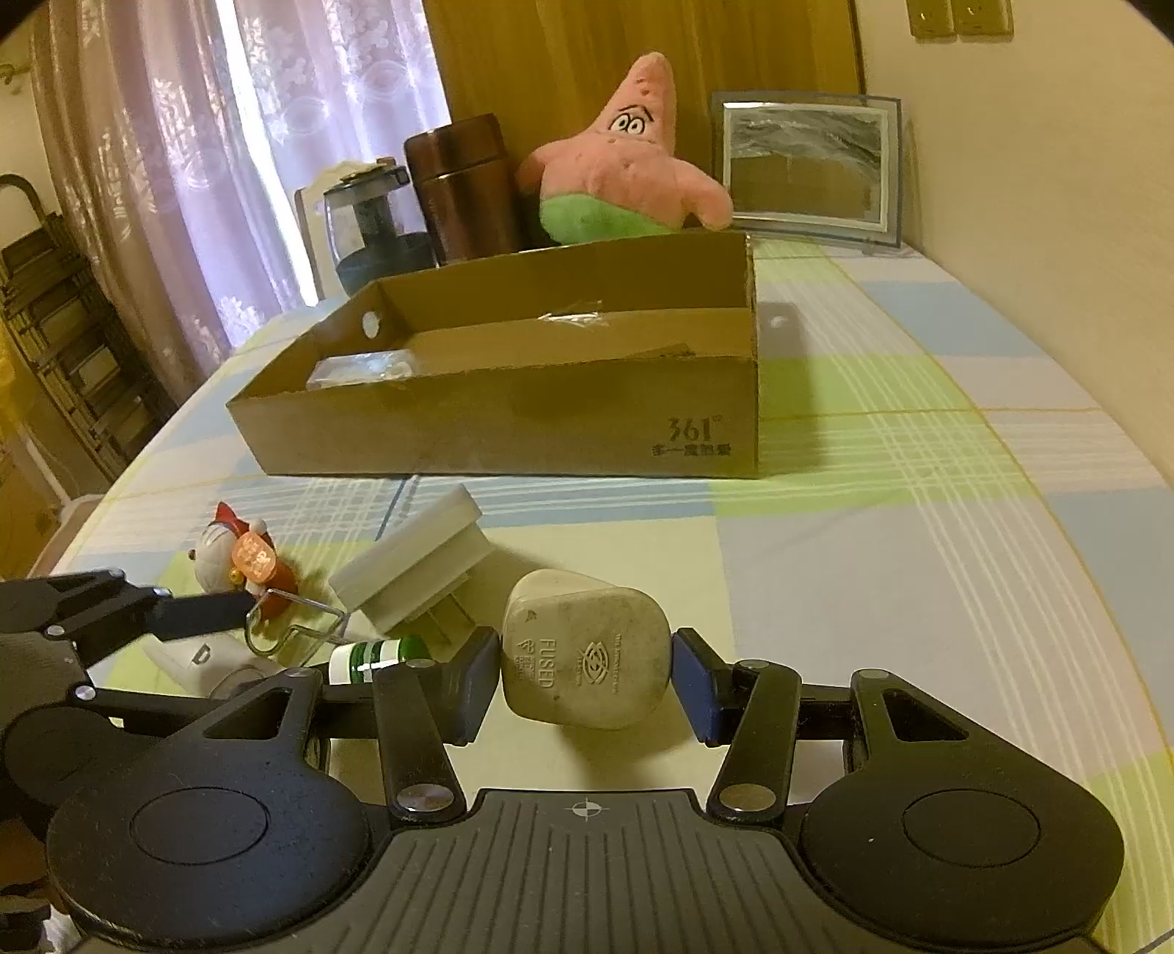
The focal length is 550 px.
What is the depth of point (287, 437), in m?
0.31
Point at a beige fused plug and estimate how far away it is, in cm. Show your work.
Position in the image: (585, 647)
Opposite edges: (575, 725), (596, 579)
Span in the image = sqrt((596 - 575)**2 + (725 - 579)**2) = 148 px
Real span ~ 3.8 cm
Depth = focal length * real span / span in the image = 550 * 3.8 / 148 = 14.1 cm
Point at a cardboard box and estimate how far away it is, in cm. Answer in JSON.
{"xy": [515, 349], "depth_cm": 41.0}
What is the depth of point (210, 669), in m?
0.20
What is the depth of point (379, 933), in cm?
3.5
